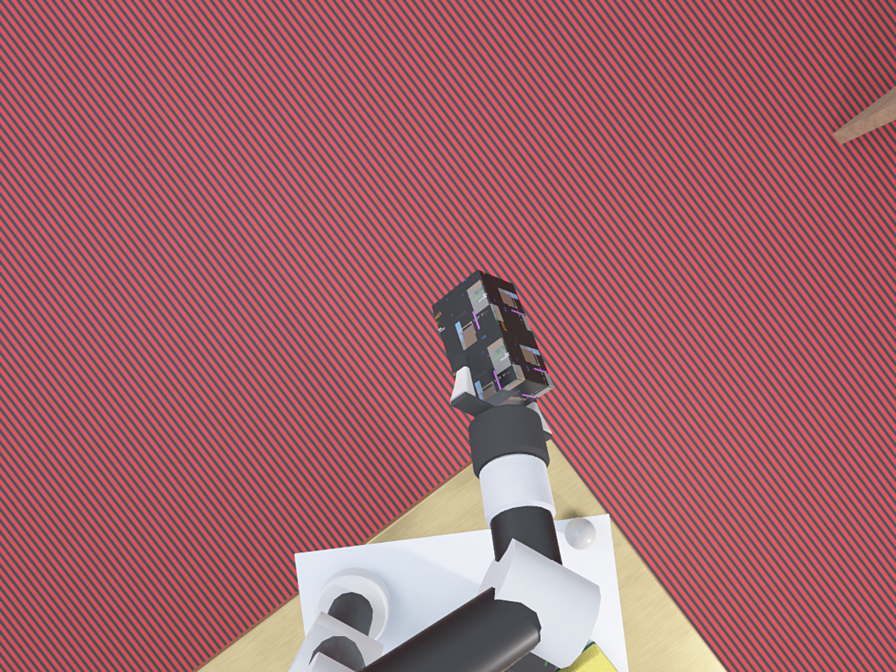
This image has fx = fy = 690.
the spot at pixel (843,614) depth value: 1651 mm
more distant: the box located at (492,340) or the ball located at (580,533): The ball
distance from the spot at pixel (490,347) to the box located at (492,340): 8 mm
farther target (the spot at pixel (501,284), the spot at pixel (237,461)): The spot at pixel (237,461)
